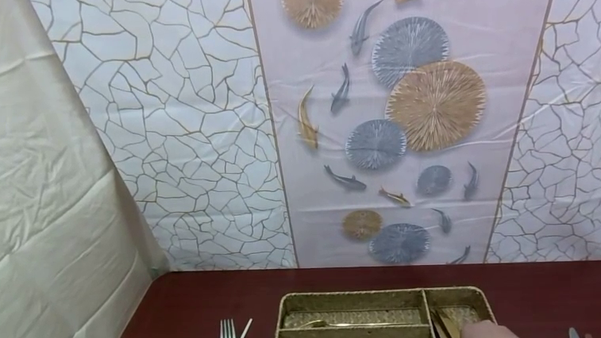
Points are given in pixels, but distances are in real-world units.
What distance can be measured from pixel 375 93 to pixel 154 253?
591 millimetres

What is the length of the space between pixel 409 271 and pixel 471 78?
42.8 centimetres

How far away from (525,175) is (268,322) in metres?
0.543

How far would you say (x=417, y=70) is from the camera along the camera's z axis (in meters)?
0.560

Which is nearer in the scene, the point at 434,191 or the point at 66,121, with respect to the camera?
the point at 66,121

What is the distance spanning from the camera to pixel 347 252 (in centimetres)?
76.8

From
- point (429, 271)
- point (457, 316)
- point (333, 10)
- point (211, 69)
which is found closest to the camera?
point (333, 10)

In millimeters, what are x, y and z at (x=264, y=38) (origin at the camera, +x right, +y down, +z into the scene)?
(-47, -196, 555)

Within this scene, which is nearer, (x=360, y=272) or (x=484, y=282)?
(x=484, y=282)

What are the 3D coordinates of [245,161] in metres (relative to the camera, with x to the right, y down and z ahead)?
(-0.092, -0.013, 0.663)

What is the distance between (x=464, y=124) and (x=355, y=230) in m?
0.294

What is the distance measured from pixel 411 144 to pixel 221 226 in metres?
0.394

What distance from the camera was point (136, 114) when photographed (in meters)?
0.625

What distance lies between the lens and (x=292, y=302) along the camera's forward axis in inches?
27.19

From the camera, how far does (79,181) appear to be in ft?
2.004

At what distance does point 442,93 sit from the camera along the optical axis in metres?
0.573

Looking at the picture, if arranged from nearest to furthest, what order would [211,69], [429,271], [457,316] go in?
[211,69] < [457,316] < [429,271]

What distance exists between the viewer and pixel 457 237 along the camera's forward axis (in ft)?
2.404

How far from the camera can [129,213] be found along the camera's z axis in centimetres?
75.0

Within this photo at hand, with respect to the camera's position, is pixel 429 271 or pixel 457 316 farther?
pixel 429 271

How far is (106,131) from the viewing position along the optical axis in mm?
638

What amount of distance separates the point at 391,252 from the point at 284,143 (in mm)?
336

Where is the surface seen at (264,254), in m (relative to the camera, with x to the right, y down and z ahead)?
(-0.074, 0.195, 0.785)
